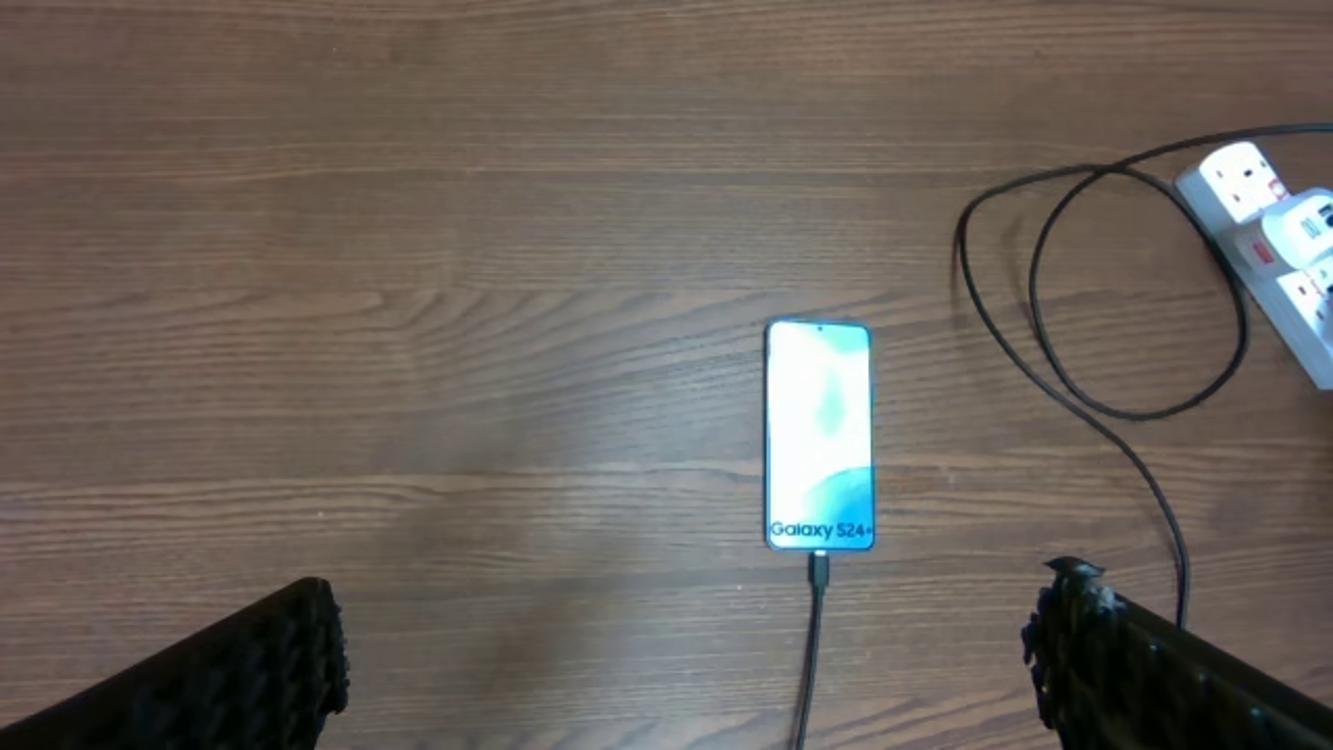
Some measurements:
[request] Need depth of the white adapter at (1271, 228) from the camera. Tell me briefly.
[reply] Relative to the camera, the white adapter at (1271, 228) sits at a depth of 489 mm.
[request] Give the true size of the phone along its longest axis. Tell me briefly.
[reply] Tip to tip, the phone measures about 156 mm.
[request] Is the phone more than 140 mm in width? (yes/no)
[reply] no
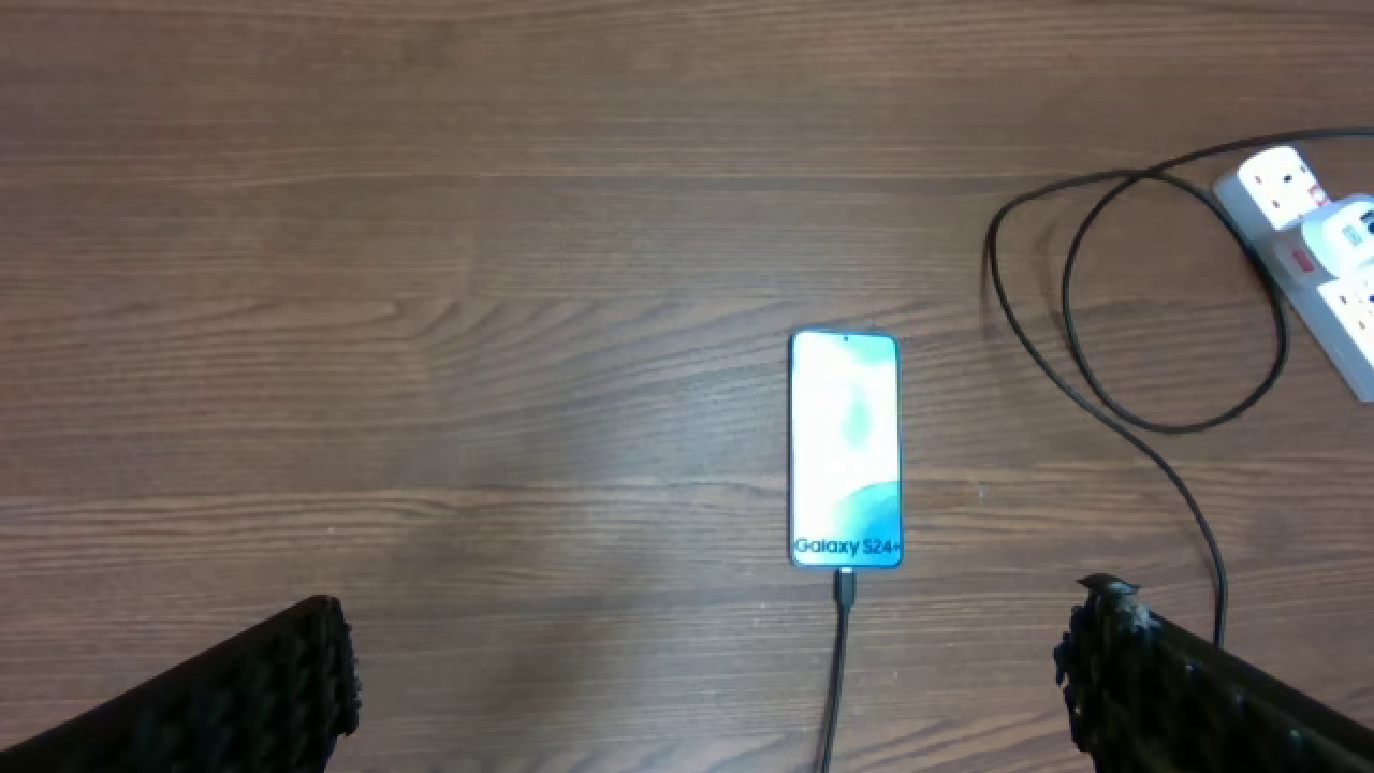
[request] Need depth of the phone from the camera. Tell me briefly.
[reply] Relative to the camera, the phone sits at a depth of 474 mm.
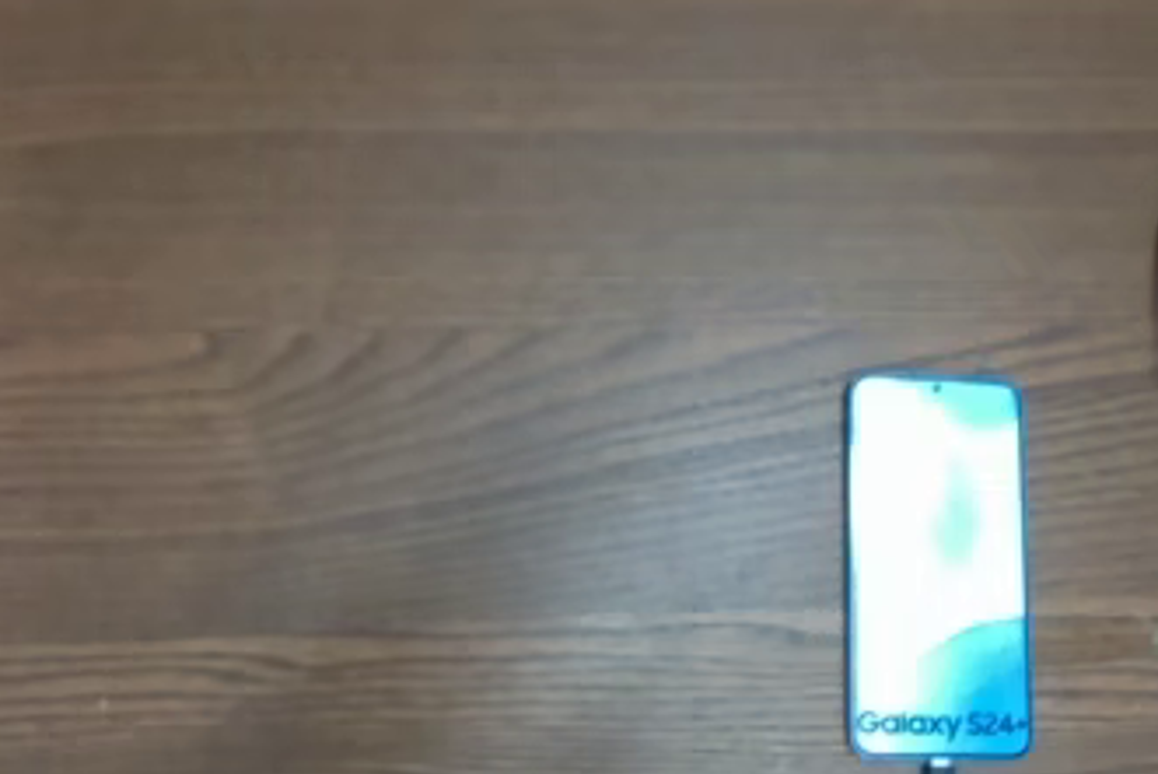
[request] Need depth of the phone from the camera. Tell me briefly.
[reply] Relative to the camera, the phone sits at a depth of 478 mm.
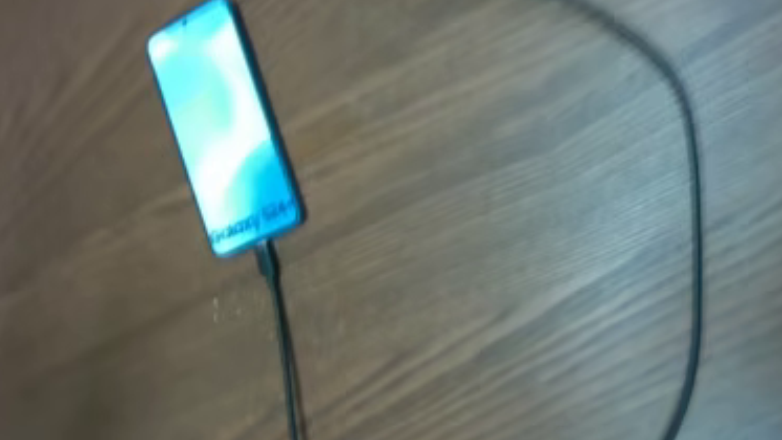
[request] Need depth of the phone from the camera. Tell me briefly.
[reply] Relative to the camera, the phone sits at a depth of 440 mm.
